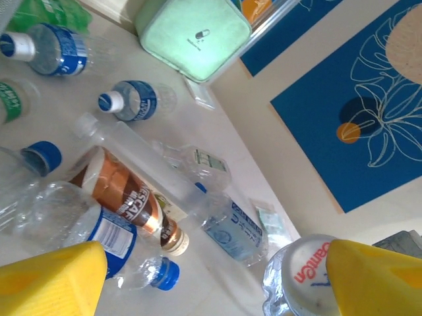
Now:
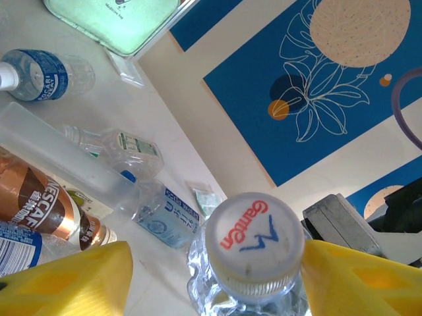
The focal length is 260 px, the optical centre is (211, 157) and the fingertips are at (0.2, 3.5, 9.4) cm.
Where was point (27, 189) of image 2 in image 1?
[128, 189]
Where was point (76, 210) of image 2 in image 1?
[160, 211]
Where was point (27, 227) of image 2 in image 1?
[125, 219]
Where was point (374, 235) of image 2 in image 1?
out of view
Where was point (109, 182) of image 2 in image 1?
[185, 190]
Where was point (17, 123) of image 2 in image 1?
[122, 137]
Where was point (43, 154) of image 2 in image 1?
[139, 163]
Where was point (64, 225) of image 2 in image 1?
[150, 222]
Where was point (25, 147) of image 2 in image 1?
[127, 157]
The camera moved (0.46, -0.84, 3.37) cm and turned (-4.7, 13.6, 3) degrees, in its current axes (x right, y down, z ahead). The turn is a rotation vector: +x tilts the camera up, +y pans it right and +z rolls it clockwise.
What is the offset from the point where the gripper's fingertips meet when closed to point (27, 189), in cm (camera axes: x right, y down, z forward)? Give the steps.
In image 1: (128, 189)
Lens distortion: small, but the parallax is too slight for a reliable depth
Estimated depth: about 20.9 cm
Right of the camera: about -15.0 cm
Down from the camera: about 2.6 cm
Offset = (right, down, depth) - fingertips = (-15.0, 2.6, 20.9) - (0.2, 3.5, 9.4) = (-15.2, -0.9, 11.5) cm
Would the fingertips close on that exact spot? no
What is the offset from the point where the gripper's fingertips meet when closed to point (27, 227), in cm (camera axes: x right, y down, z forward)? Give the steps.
In image 1: (125, 219)
Lens distortion: small, but the parallax is too slight for a reliable depth
Estimated depth: about 21.3 cm
Right of the camera: about -15.3 cm
Down from the camera: about 5.8 cm
Offset = (right, down, depth) - fingertips = (-15.3, 5.8, 21.3) - (0.2, 3.5, 9.4) = (-15.5, 2.3, 11.9) cm
Would the fingertips close on that exact spot? no
